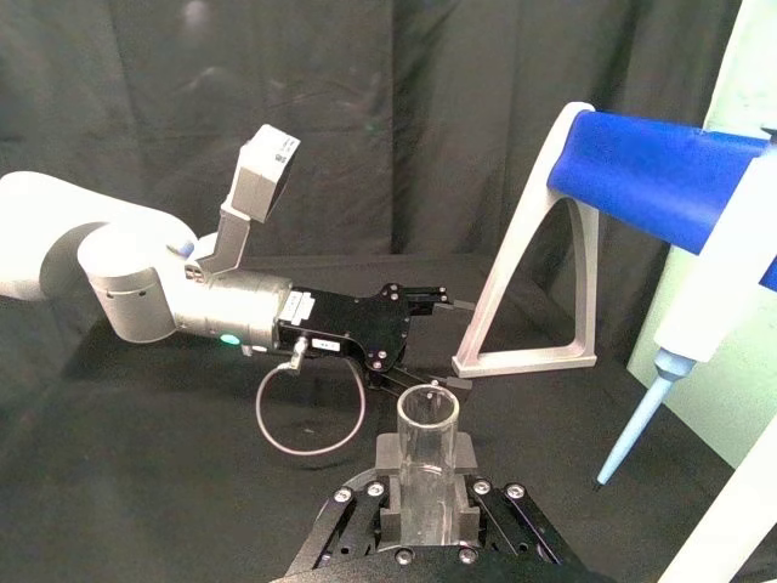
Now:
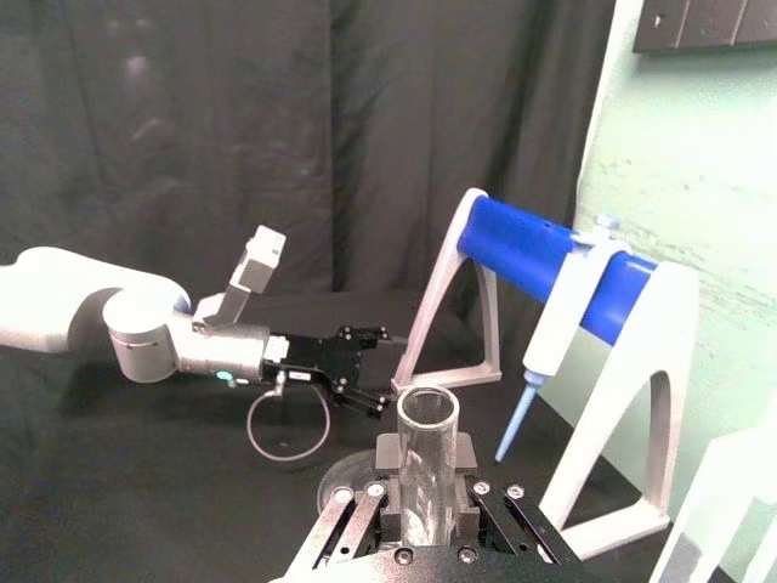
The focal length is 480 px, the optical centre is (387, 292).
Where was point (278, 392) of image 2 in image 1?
[294, 365]
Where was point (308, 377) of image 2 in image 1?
[338, 347]
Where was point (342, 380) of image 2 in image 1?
[381, 354]
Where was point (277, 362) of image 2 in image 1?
[296, 325]
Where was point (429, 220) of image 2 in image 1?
[508, 170]
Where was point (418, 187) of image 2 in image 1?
[496, 129]
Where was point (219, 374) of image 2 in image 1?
[223, 338]
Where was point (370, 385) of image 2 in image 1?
[423, 363]
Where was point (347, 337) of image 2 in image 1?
[393, 297]
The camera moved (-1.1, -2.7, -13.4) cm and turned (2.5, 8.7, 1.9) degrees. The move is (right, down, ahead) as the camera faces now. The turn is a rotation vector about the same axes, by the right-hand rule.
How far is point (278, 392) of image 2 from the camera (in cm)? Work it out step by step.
Same point in image 1: (294, 365)
Lens distortion: small
With the camera's turn undone = (294, 365) rotated by (-2.5, -8.7, -1.9) degrees = (217, 395)
Parallax in x = 217 - 278 = -61 px
Pixels from centre = 217 - 387 = -170 px
Depth = (focal length × move right - pixels from centre × move ahead) / parallax = (480 × (-1.1) - (-170) × (-13.4)) / (-61) = (-528 - 2278) / (-61) = -2806 / (-61) = 46.0 cm
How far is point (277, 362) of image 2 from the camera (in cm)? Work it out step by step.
Same point in image 1: (296, 325)
Lens distortion: small
With the camera's turn undone = (296, 325) rotated by (-2.5, -8.7, -1.9) degrees = (219, 352)
Parallax in x = 219 - 277 = -58 px
Pixels from centre = 219 - 387 = -168 px
Depth = (focal length × move right - pixels from centre × move ahead) / parallax = (480 × (-1.1) - (-168) × (-13.4)) / (-58) = (-528 - 2251.2) / (-58) = -2779.2 / (-58) = 47.9 cm
